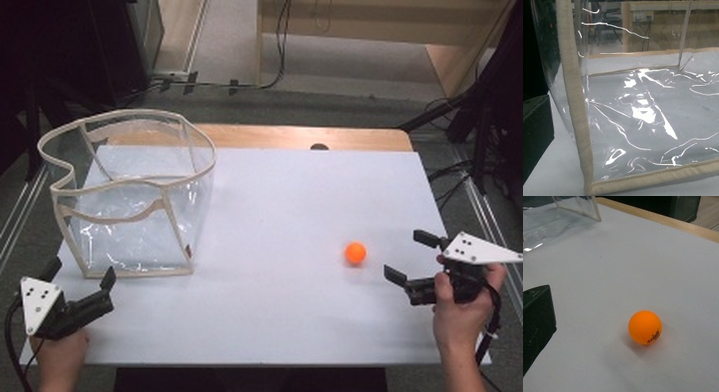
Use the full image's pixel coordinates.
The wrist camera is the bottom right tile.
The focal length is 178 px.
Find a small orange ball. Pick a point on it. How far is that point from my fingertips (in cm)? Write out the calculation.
Where the fingertips would meet: pixel (642, 307), depth ~ 11.2 cm
Small orange ball: pixel (645, 327), depth ~ 19.5 cm
Forward = object depth - fingertip depth = 19.5 - 11.2 = 8.3 cm
Right of the fingertips ~ 0.9 cm
Down from the fingertips ~ 2.9 cm
Total distance = sqrt(forward**2 + right**2 + down**2) = sqrt(8.3**2 + 0.9**2 + 2.9**2) = 8.8 cm
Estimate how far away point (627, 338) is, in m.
0.222
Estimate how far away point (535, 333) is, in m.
0.072
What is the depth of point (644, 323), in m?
0.197
